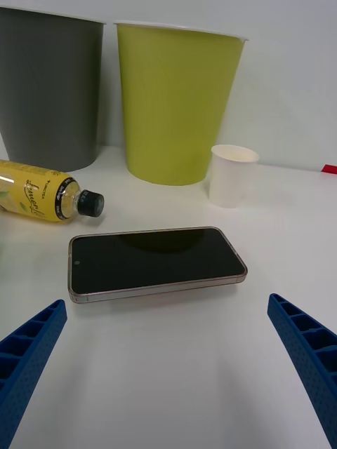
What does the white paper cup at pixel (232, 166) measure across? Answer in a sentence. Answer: Width-wise, the white paper cup at pixel (232, 166) comes in at 60 mm.
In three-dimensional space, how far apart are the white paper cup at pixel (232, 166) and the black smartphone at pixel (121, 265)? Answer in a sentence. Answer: The distance separating the white paper cup at pixel (232, 166) and the black smartphone at pixel (121, 265) is roughly 229 mm.
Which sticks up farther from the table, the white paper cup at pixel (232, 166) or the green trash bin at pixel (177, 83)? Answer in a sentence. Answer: The one that's taller is the green trash bin.
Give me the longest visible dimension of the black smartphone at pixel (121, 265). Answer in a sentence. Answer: A ruler laid along the black smartphone at pixel (121, 265) would read about 162 mm.
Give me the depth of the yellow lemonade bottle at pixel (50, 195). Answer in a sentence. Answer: The estimated depth of the yellow lemonade bottle at pixel (50, 195) from the camera is 319 mm.
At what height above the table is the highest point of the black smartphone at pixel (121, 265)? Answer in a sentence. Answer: Measured up from the table, the highest point of the black smartphone at pixel (121, 265) is at 40 mm.
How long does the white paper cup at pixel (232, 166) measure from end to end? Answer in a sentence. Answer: Lengthwise, the white paper cup at pixel (232, 166) comes in at around 99 mm.
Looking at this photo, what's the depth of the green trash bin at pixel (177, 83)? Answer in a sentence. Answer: The camera depth at the green trash bin at pixel (177, 83) is 383 mm.
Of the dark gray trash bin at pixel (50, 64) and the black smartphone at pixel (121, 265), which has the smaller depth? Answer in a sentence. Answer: The nearer to the camera, of the dark gray trash bin at pixel (50, 64) and the black smartphone at pixel (121, 265), is the black smartphone.
